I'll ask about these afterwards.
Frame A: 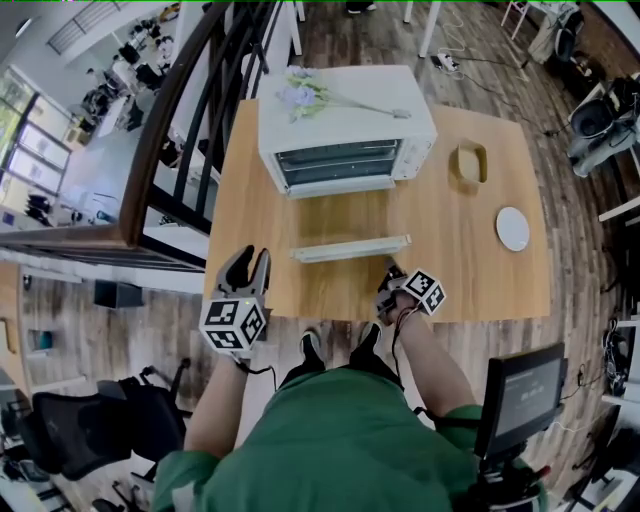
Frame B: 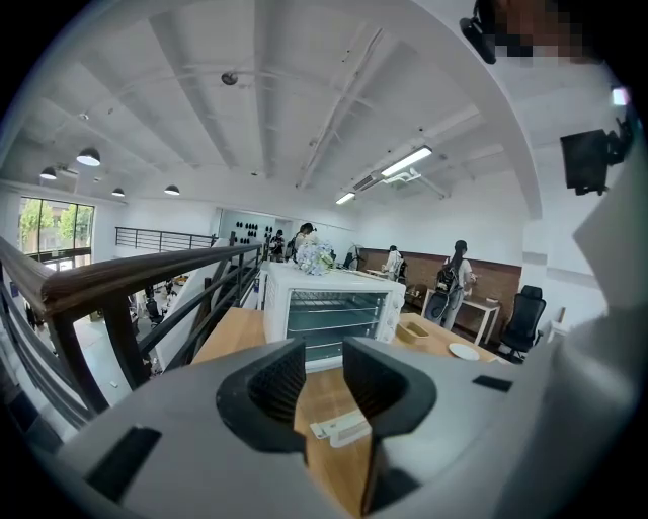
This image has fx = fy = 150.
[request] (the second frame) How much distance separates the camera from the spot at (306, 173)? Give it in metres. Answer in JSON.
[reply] {"estimate_m": 4.44}
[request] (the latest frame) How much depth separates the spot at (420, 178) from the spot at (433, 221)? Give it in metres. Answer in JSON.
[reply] {"estimate_m": 0.81}
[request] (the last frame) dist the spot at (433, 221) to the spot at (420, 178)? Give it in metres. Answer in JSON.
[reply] {"estimate_m": 1.34}
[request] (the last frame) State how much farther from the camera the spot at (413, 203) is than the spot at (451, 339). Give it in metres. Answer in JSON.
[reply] {"estimate_m": 3.29}
